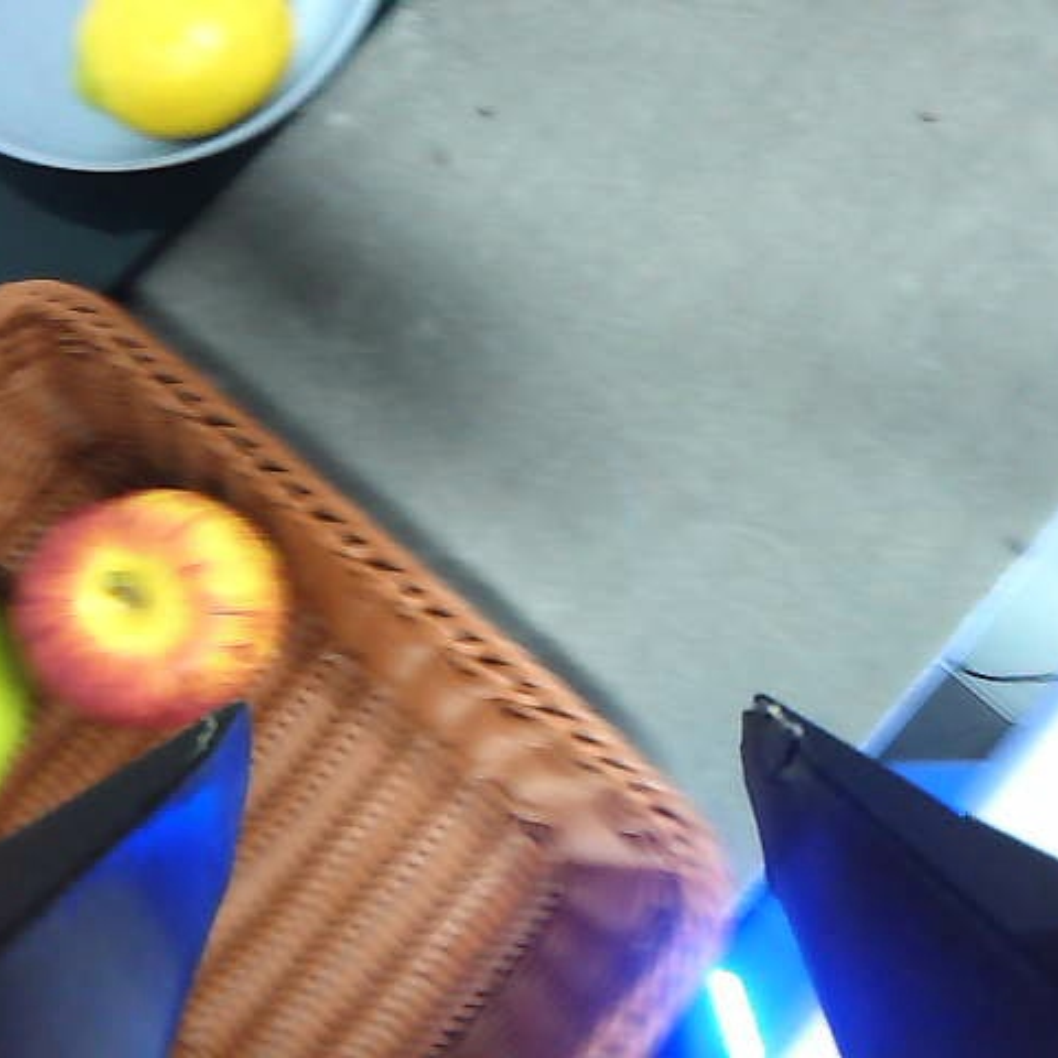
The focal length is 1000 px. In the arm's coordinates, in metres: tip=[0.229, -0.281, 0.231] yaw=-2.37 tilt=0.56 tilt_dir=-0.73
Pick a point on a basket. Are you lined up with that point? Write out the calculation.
Basket: pixel (441, 730)
Spot straight below the gripper: (524, 731)
Error right in the image ≈ -0.028 m
Error up in the image ≈ 0.001 m
Image right, in the arm's axes = (cos(yaw), sin(yaw)) = (cos(-2.37), sin(-2.37)) = (-0.717, -0.697)
Image up, in the arm's axes = (-sin(yaw), cos(yaw)) = (0.697, -0.717)
Move = error right × image right + error up × image up = -0.028 × (-0.717, -0.697) + 0.001 × (0.697, -0.717) = (0.021, 0.019) m
New position = tip + move = (0.229, -0.281) + (0.021, 0.019) = (0.250, -0.262) m
Distance to move = √(0.021² + 0.019²) = 0.028 m
Lined up (within 0.02 m)? 0.028 ≥ 0.02, so no
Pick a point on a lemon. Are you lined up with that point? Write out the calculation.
Lemon: pixel (186, 54)
Spot straight below the gripper: (524, 731)
Error right in the image ≈ -0.111 m
Error up in the image ≈ 0.222 m
Image right, in the arm's axes = (cos(yaw), sin(yaw)) = (cos(-2.37), sin(-2.37)) = (-0.717, -0.697)
Image up, in the arm's axes = (-sin(yaw), cos(yaw)) = (0.697, -0.717)
Move = error right × image right + error up × image up = -0.111 × (-0.717, -0.697) + 0.222 × (0.697, -0.717) = (0.234, -0.082) m
New position = tip + move = (0.229, -0.281) + (0.234, -0.082) = (0.463, -0.363) m
Distance to move = √(0.234² + (-0.082)²) = 0.248 m
Lined up (within 0.02 m)? 0.248 ≥ 0.02, so no
